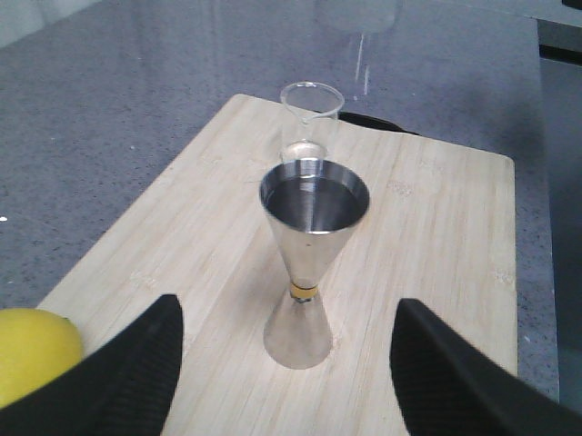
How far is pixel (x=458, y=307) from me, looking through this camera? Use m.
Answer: It's about 0.29 metres away.
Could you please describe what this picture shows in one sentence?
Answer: A shiny hourglass-shaped jigger stands on a pale wooden board, with a small clear glass behind it, a yellow object at the left edge, a dark speckled surface around the board, and two dark gripper fingers at the bottom.
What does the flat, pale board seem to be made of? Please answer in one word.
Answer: Wood
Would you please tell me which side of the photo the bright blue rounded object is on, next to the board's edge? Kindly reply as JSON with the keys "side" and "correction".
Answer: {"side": "left", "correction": "The rounded object at the edge of the photo is yellow, not bright blue."}
